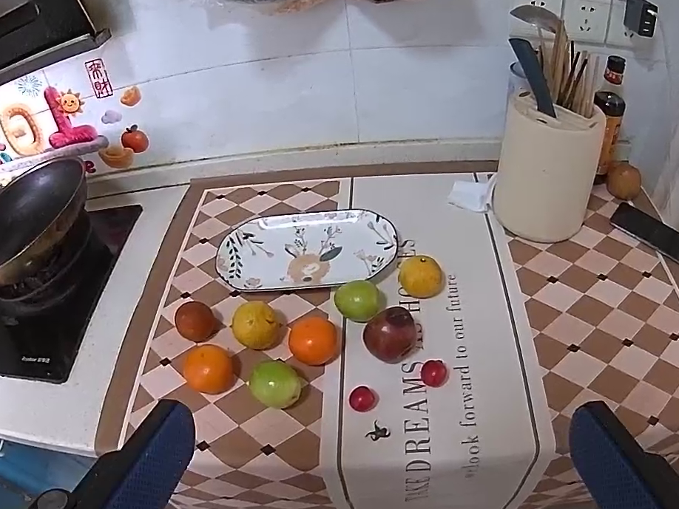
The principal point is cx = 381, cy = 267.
How many centimeters is the dark phone from the camera along each axis? The axes are x right, y down, z forward; give signed x, y, z.
43.8, -9.1, 70.4
